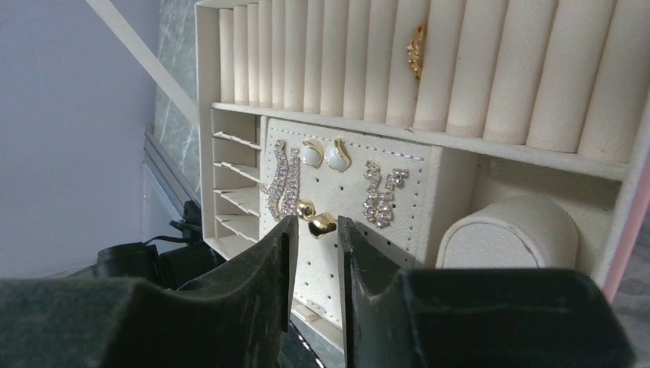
1. find the forward offset of the round gold stud at pixel (304, 207) from the fingertips along the gripper's pointing direction
Roughly is fine. Reply in plain English.
That'd be 0.02 metres.
